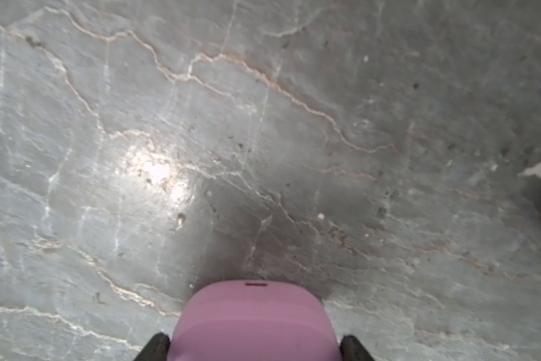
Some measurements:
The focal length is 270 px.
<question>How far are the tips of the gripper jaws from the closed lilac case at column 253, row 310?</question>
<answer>0.6 inches</answer>
